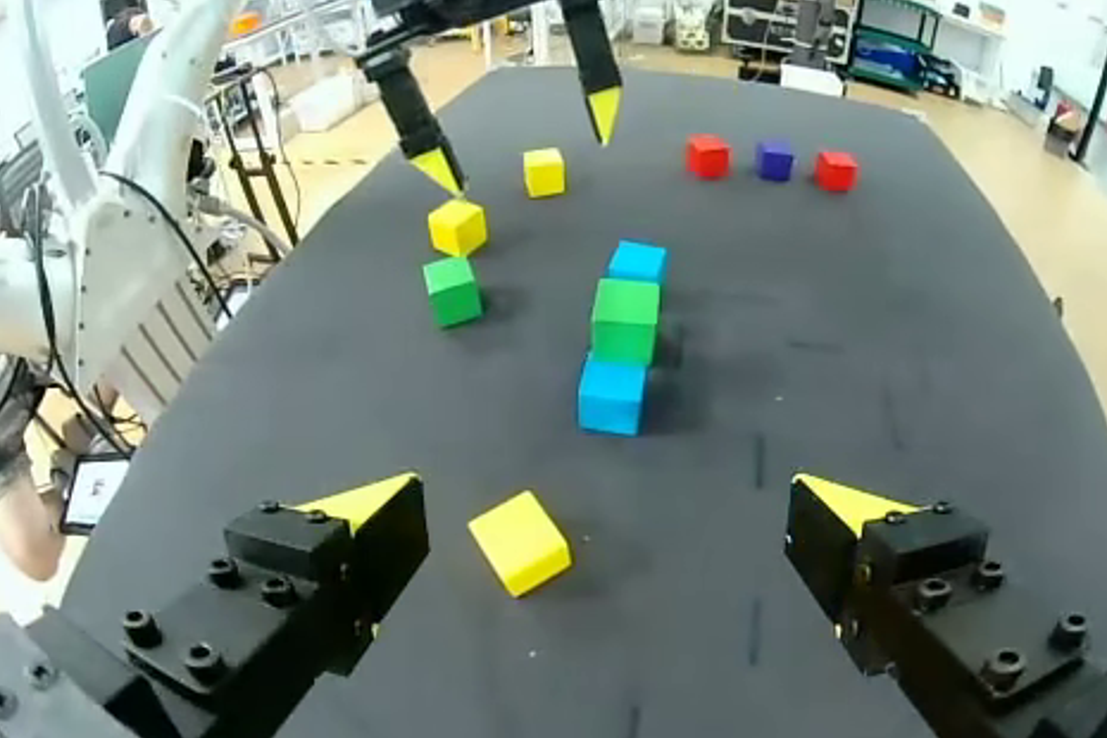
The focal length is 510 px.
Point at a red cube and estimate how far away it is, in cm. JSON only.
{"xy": [708, 151], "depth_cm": 43.4}
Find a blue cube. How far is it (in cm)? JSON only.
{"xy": [613, 389], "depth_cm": 23.8}
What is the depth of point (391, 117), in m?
0.242
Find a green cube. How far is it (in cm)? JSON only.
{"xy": [627, 305], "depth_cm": 23.9}
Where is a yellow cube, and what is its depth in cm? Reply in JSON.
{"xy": [522, 543], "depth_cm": 17.9}
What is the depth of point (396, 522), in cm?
8.9
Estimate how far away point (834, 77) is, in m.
2.303
